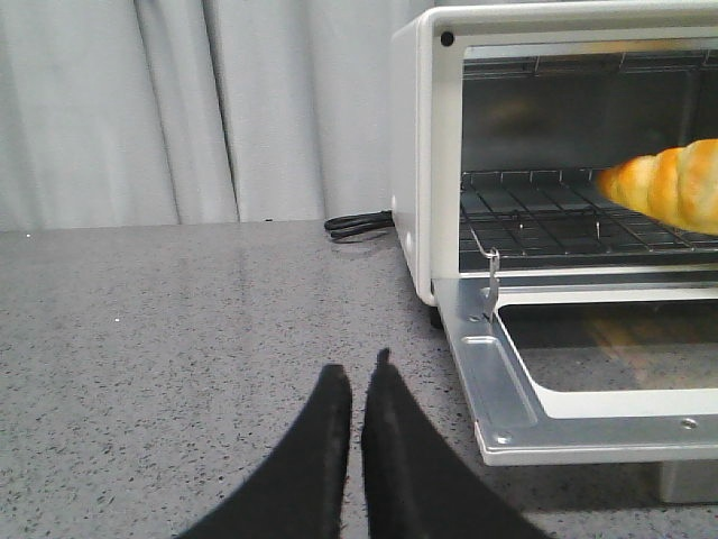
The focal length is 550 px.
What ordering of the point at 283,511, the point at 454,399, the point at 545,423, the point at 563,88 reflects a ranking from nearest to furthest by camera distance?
the point at 283,511, the point at 545,423, the point at 454,399, the point at 563,88

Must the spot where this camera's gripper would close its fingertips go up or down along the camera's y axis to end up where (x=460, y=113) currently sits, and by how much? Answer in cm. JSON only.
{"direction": "up", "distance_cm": 11.0}

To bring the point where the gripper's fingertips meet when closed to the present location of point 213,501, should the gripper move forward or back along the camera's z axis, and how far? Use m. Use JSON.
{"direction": "forward", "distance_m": 0.125}

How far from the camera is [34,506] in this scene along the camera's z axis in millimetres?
243

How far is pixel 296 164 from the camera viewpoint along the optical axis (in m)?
0.656

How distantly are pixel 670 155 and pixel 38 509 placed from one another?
0.377 metres

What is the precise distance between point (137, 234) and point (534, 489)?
0.534 metres

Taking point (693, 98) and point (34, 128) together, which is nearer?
point (693, 98)

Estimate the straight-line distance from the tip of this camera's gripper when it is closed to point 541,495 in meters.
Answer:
0.160

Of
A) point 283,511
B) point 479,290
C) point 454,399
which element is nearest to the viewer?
point 283,511

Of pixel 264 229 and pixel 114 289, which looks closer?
pixel 114 289

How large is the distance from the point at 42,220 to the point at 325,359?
49.0 cm

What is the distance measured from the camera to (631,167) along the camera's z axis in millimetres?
352

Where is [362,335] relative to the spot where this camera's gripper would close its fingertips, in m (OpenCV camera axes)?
(0.003, 0.028, 0.264)

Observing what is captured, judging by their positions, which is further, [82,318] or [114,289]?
[114,289]

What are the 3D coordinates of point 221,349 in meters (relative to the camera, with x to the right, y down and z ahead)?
(-0.092, 0.068, 0.370)

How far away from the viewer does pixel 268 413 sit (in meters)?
0.300

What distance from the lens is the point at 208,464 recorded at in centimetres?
26.4

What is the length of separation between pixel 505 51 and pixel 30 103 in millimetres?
547

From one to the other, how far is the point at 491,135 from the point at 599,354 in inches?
10.20

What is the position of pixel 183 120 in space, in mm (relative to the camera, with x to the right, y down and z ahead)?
(-202, -145, 638)

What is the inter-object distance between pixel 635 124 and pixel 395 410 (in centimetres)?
53.2

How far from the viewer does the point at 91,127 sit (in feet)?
2.079

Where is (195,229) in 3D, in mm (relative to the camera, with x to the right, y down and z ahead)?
(-191, -20, 646)

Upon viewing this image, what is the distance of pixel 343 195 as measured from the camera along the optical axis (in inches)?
27.16

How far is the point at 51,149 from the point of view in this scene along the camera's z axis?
642 millimetres

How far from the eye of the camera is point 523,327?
0.377 meters
